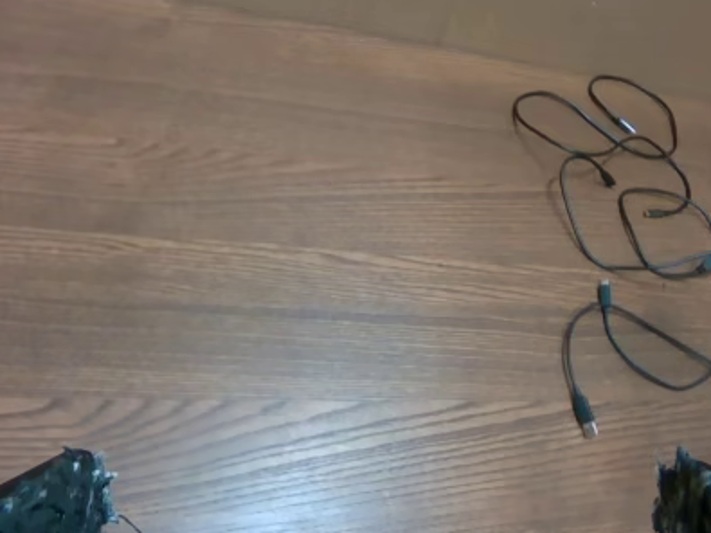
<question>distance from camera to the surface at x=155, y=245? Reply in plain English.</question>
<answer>The camera is 57.0 centimetres from the surface at x=155, y=245.</answer>
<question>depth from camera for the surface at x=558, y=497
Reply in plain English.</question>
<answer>Looks like 52.5 centimetres.</answer>
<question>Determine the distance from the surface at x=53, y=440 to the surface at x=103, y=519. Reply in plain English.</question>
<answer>I get 41.5 centimetres.</answer>
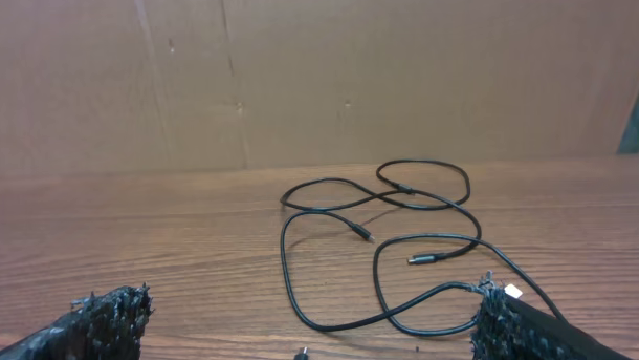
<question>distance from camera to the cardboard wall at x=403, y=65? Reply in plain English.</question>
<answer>The camera is 55.7 centimetres from the cardboard wall at x=403, y=65.</answer>
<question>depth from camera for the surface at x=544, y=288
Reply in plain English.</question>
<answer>Looks like 33.4 centimetres.</answer>
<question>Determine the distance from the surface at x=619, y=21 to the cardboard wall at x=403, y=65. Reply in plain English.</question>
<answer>I get 32.0 centimetres.</answer>
